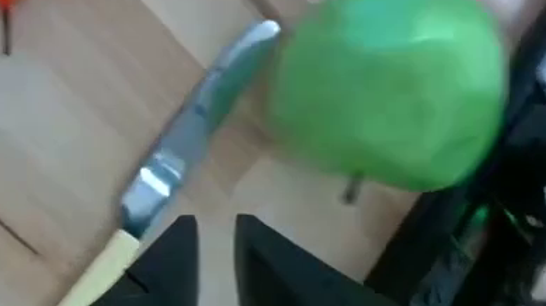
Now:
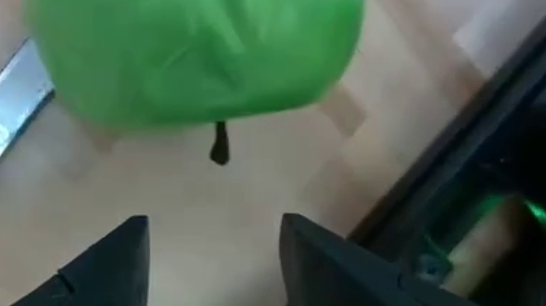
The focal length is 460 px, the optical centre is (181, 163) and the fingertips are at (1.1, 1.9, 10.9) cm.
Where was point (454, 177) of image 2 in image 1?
[463, 197]
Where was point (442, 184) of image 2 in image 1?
[457, 200]
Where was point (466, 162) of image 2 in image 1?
[469, 184]
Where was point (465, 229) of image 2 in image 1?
[471, 231]
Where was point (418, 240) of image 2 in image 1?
[449, 240]
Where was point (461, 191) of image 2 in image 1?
[468, 206]
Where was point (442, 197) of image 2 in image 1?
[458, 209]
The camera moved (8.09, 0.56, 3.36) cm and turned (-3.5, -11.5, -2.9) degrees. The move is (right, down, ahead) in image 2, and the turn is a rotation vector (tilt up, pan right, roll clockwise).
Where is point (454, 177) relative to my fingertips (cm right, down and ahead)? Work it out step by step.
Match in image 1: (463, 197)
Lens distortion: small
With the camera's turn undone = (463, 197) rotated by (3.5, 11.5, 2.9) degrees = (607, 191)
Disparity in x = 607 - 454 = 153 px
Pixels from centre = 607 - 181 = 426 px
Depth = (focal length × move right - pixels from centre × move ahead) / disparity = (460 × 8.09 - 426 × 3.36) / 153 = (3721.4 - 1431.36) / 153 = 2290.04 / 153 = 15.0 cm
Right of the camera = (x - centre x) × depth / focal length = (454 - 181) × 15.0 / 460 = 8.9 cm
Down from the camera = (y - centre y) × depth / focal length = (177 - 163) × 15.0 / 460 = 0.5 cm
From the fingertips = (right, down, depth) - fingertips = (8.9, 0.5, 15.0) - (1.1, 1.9, 10.9) = (7.8, -1.4, 4.1) cm
Between the fingers? no
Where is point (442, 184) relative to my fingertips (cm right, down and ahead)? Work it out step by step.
Match in image 1: (457, 200)
Lens distortion: small
With the camera's turn undone = (457, 200) rotated by (3.5, 11.5, 2.9) degrees = (598, 194)
Disparity in x = 598 - 442 = 156 px
Pixels from centre = 598 - 181 = 417 px
Depth = (focal length × move right - pixels from centre × move ahead) / disparity = (460 × 8.09 - 417 × 3.36) / 156 = (3721.4 - 1401.12) / 156 = 2320.28 / 156 = 14.9 cm
Right of the camera = (x - centre x) × depth / focal length = (442 - 181) × 14.9 / 460 = 8.5 cm
Down from the camera = (y - centre y) × depth / focal length = (184 - 163) × 14.9 / 460 = 0.7 cm
From the fingertips = (right, down, depth) - fingertips = (8.5, 0.7, 14.9) - (1.1, 1.9, 10.9) = (7.4, -1.2, 4.0) cm
Between the fingers? no
